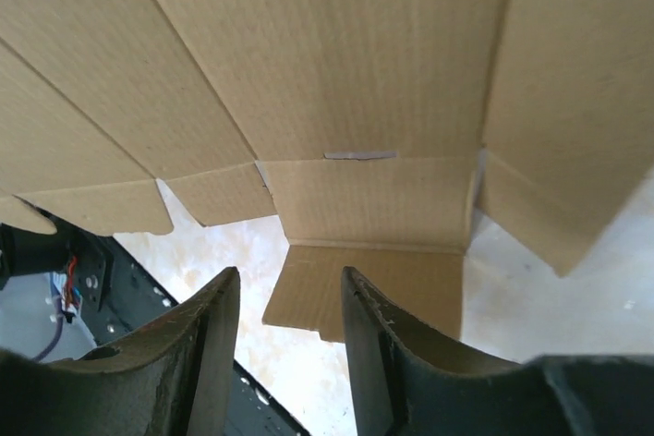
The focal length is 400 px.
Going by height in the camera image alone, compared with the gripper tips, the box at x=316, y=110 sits higher.
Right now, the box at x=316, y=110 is 60 mm from the gripper tips.
